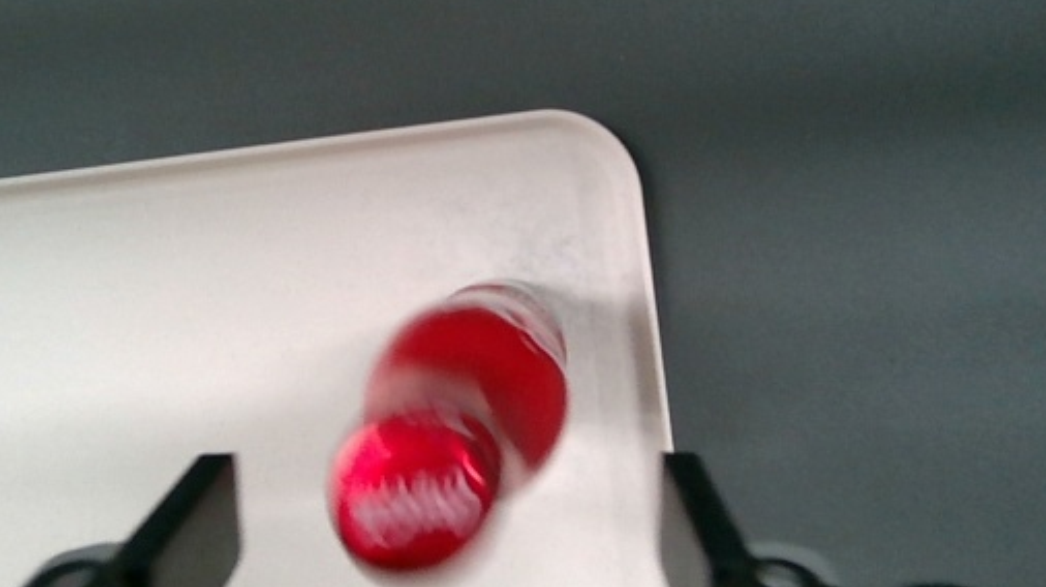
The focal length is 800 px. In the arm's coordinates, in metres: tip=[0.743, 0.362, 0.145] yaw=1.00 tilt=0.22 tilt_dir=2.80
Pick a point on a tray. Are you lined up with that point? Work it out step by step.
Tray: at (131, 309)
Spot straight below the gripper: (438, 477)
Offset right in the picture ≈ -0.140 m
Offset up in the picture ≈ 0.028 m
Picture right, in the arm's axes = (cos(yaw), sin(yaw)) = (cos(1.00), sin(1.00)) = (0.540, 0.841)
Picture up, in the arm's axes = (-sin(yaw), cos(yaw)) = (-0.841, 0.540)
Move = offset right * picture right + offset up * picture up = -0.140 * (0.540, 0.841) + 0.028 * (-0.841, 0.540) = (-0.099, -0.103) m
Goal = tip + move = (0.743, 0.362) + (-0.099, -0.103) = (0.644, 0.259) m
Length of the move = sqrt((-0.099)^2 + (-0.103)^2) = 0.143 m
Lined up (within 0.02 m)? 0.143 >= 0.02, so no
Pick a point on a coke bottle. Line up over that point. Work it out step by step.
Coke bottle: at (474, 373)
Spot straight below the gripper: (438, 477)
Offset right in the picture ≈ 0.005 m
Offset up in the picture ≈ 0.016 m
Picture right, in the arm's axes = (cos(yaw), sin(yaw)) = (cos(1.00), sin(1.00)) = (0.540, 0.841)
Picture up, in the arm's axes = (-sin(yaw), cos(yaw)) = (-0.841, 0.540)
Move = offset right * picture right + offset up * picture up = 0.005 * (0.540, 0.841) + 0.016 * (-0.841, 0.540) = (-0.011, 0.013) m
Goal = tip + move = (0.743, 0.362) + (-0.011, 0.013) = (0.732, 0.375) m
Length of the move = sqrt((-0.011)^2 + 0.013^2) = 0.017 m
Lined up already (within 0.02 m)? 0.017 < 0.02, so yes
